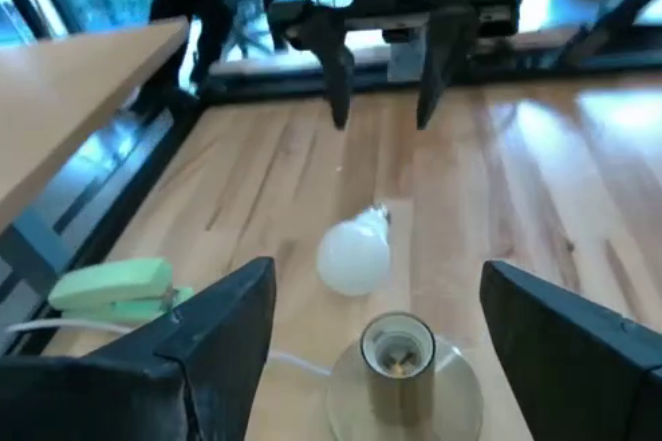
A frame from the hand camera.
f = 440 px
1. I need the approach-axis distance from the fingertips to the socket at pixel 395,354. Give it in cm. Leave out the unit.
9.5
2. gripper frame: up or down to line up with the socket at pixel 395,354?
down
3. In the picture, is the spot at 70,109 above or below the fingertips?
above
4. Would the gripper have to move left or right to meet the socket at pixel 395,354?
right
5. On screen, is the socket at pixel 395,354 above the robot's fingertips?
no
